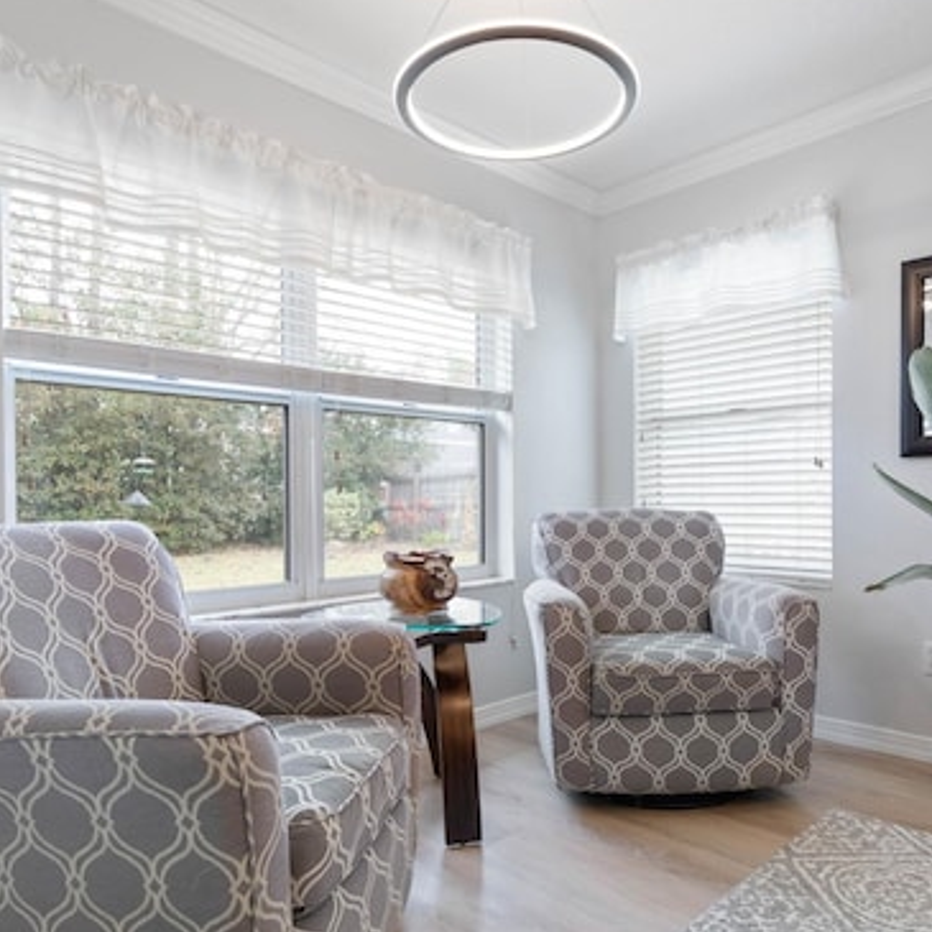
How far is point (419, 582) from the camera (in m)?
2.219
